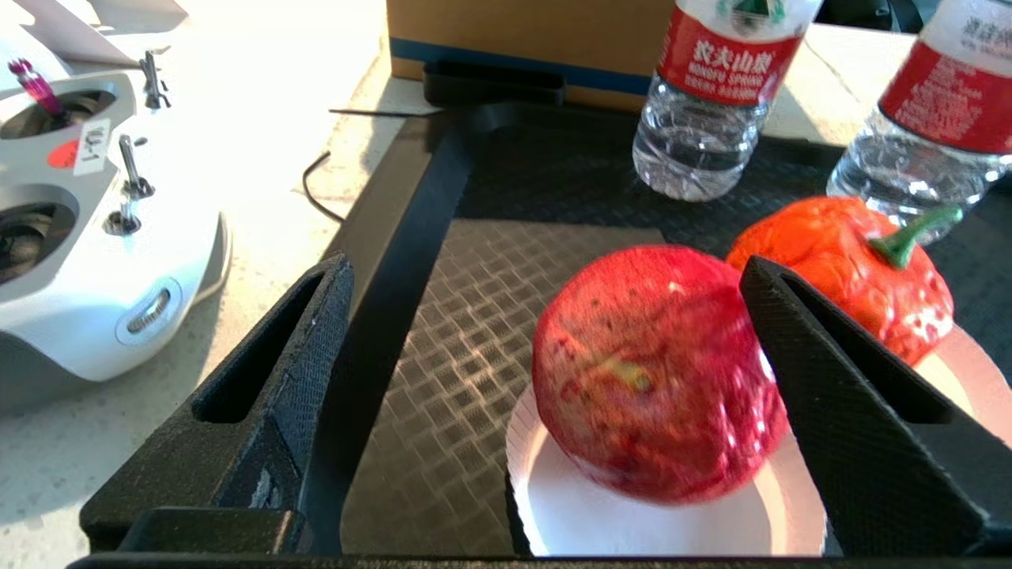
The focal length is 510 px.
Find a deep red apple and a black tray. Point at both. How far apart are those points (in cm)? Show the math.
Deep red apple: at (658, 396), depth ≈ 12.5 cm
Black tray: at (507, 196), depth ≈ 29.0 cm
Offset in the image plane ≈ 8.6 cm
Depth offset = 29.0 − 12.5 = 16.5 cm
Distance = √(offset in the image plane² + depth offset²) = √(8.6² + 16.5²) = 18.6 cm
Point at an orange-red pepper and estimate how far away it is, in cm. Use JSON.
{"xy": [827, 238], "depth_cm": 17.9}
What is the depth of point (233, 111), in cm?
34.0
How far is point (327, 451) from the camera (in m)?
0.17
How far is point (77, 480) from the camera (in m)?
0.17
